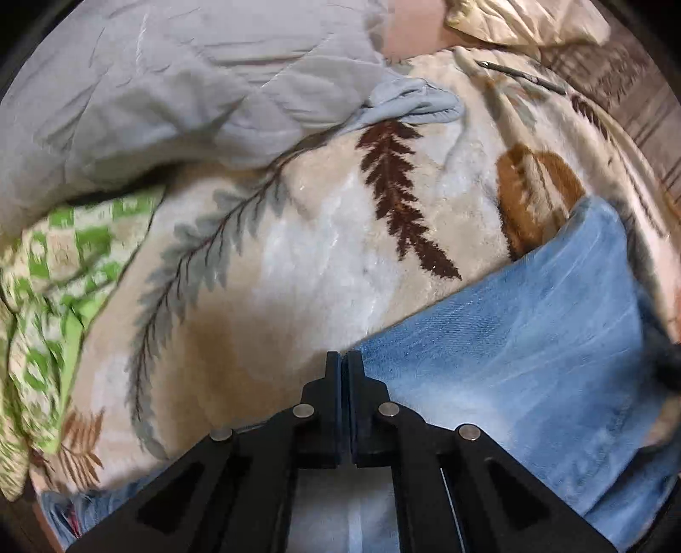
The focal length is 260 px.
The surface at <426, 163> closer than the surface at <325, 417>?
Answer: Nope
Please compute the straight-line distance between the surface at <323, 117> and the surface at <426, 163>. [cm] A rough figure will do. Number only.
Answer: 8
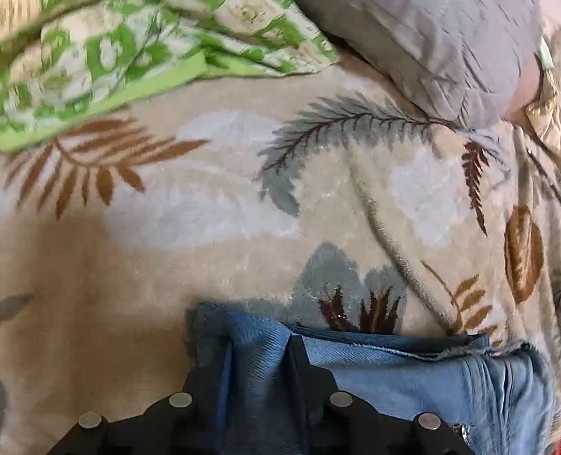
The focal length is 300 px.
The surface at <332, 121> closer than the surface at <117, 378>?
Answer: Nope
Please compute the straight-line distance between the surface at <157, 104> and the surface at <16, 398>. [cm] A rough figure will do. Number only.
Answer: 22
